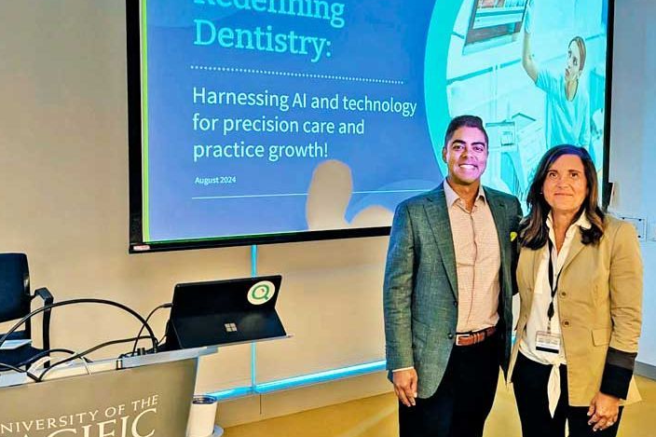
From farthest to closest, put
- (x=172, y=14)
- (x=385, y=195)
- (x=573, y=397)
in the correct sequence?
(x=385, y=195) > (x=172, y=14) > (x=573, y=397)

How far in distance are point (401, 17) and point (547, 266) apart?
200 centimetres

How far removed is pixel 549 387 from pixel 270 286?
104 cm

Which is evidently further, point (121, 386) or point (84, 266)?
point (84, 266)

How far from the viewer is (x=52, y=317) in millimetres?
3058

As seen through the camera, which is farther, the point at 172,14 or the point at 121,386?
the point at 172,14

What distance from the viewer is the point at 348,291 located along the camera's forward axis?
3832 mm

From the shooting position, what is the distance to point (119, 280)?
315 cm

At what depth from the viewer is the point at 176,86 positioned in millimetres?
2918

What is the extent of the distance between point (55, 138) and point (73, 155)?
11 cm

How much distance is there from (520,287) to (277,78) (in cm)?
168

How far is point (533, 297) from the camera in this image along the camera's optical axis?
6.70ft

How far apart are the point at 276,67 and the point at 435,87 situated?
1.02 m

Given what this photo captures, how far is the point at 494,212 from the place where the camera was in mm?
2214

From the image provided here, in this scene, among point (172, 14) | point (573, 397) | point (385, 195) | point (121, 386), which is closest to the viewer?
point (121, 386)

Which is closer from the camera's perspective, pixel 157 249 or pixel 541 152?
pixel 157 249

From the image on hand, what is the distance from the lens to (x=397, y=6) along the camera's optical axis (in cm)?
354

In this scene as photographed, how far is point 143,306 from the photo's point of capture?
3.22m

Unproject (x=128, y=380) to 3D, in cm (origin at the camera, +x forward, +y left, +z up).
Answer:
(107, 34, -27)

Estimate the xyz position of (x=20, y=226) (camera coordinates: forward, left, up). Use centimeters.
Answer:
(295, 142, -4)

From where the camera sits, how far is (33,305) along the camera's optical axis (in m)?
3.10

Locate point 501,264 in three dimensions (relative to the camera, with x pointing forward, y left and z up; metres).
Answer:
(2.17, -0.59, -0.15)

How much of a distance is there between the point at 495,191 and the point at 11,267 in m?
2.09
